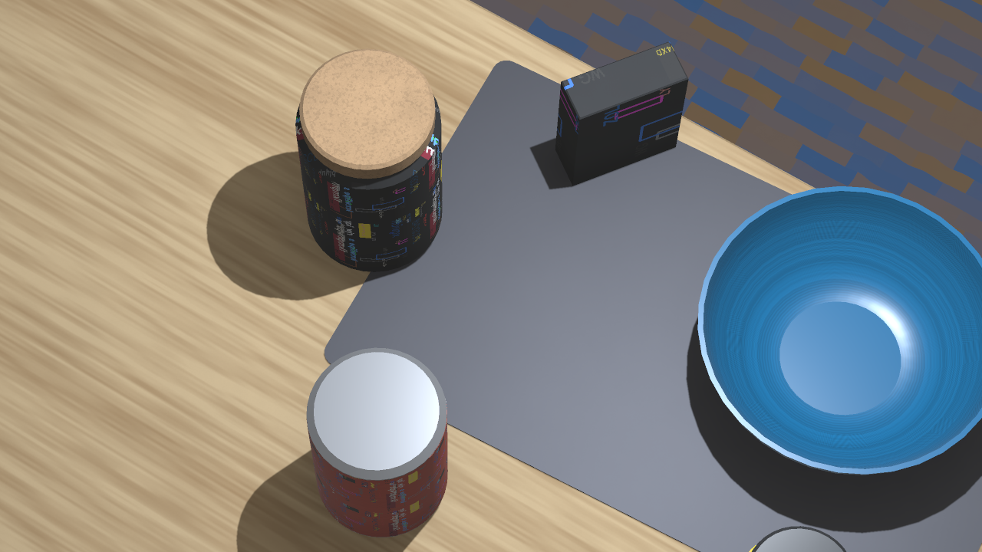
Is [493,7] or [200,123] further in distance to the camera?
[493,7]

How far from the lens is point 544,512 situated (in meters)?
1.38

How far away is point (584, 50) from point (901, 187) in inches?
13.45

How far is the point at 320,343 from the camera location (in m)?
1.42

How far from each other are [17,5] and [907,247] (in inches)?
22.00

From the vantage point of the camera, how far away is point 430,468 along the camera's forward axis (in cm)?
129.8

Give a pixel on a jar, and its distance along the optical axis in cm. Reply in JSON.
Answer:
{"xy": [370, 159], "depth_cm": 131.0}

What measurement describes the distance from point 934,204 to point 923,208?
3.308ft

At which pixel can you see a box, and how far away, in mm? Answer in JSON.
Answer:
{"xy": [620, 113], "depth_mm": 1392}

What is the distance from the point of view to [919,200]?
2391 millimetres

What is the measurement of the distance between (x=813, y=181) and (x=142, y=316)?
1.11m

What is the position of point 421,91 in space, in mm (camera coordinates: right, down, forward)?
(-38, -100, 1326)

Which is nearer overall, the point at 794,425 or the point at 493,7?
the point at 794,425

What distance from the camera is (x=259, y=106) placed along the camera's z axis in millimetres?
1478

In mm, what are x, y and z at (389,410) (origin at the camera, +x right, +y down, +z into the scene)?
(-53, 71, 1286)

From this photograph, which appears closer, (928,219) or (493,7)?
(928,219)

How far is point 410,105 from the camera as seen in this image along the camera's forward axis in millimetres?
1323

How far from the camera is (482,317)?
1.43 metres

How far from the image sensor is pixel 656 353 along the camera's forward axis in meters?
1.42
